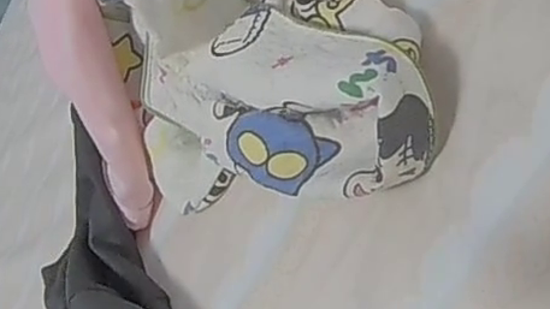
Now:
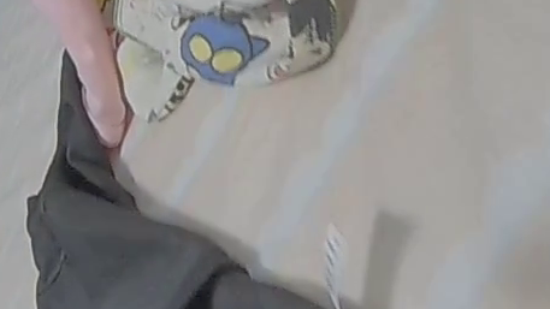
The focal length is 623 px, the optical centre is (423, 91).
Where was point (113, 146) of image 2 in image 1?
[140, 229]
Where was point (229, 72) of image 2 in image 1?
[289, 179]
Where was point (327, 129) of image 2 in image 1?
[427, 268]
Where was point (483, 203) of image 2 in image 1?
out of view
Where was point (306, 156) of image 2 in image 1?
[398, 298]
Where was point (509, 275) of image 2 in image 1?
out of view
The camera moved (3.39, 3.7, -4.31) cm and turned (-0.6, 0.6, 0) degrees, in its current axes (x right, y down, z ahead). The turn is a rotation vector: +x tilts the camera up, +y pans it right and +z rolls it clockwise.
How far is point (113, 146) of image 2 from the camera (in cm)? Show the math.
Same point in image 1: (140, 229)
Lens distortion: too large to triangulate
Estimated depth ≈ 35.0 cm
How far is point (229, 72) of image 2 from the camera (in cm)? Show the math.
Same point in image 1: (289, 179)
Lens distortion: small
Without the rotation = (289, 179) rotated by (0.6, -0.6, 0) degrees = (282, 173)
Parallax in y = 173 − 72 = 101 px
Pixels from centre = 173 − 91 = 82 px
Depth = (focal length × move down − pixels from centre × move ahead) ÷ parallax = (623 × 3.7 − 82 × (-4.31)) ÷ 101 = (2305.1 − (-353.42)) ÷ 101 = 2658.52 ÷ 101 = 26.3 cm
